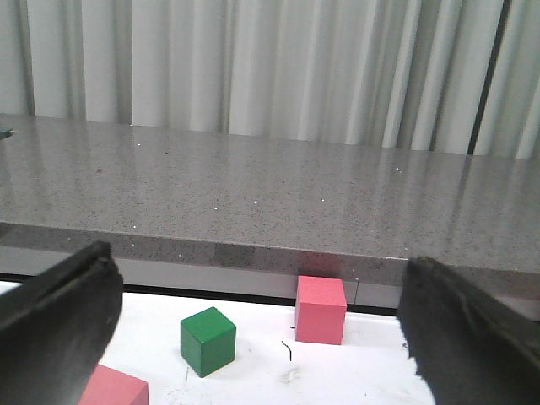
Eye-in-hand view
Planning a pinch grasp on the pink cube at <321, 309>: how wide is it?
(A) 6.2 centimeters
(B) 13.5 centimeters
(A) 6.2 centimeters
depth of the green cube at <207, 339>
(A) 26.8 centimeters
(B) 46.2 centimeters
(B) 46.2 centimeters
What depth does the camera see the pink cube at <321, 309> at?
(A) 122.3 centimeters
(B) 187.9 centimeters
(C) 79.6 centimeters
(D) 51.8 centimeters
(D) 51.8 centimeters
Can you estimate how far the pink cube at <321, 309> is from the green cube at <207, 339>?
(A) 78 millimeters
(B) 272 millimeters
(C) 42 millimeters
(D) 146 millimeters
(D) 146 millimeters
